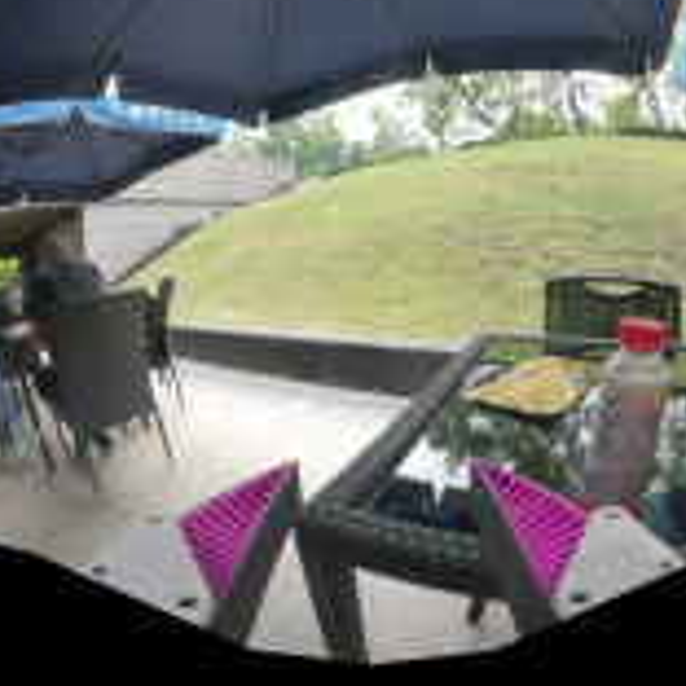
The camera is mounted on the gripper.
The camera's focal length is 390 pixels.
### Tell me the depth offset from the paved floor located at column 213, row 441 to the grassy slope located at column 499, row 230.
1.71 meters

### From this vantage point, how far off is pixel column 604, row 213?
3.19 meters

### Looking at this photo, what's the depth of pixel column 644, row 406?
0.21 meters

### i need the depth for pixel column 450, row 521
0.31 meters

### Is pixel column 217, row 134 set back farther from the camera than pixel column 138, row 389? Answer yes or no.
yes

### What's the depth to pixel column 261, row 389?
2.76 meters

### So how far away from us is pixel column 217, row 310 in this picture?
4.83 meters

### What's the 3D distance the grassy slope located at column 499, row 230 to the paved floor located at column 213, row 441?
3.34 meters

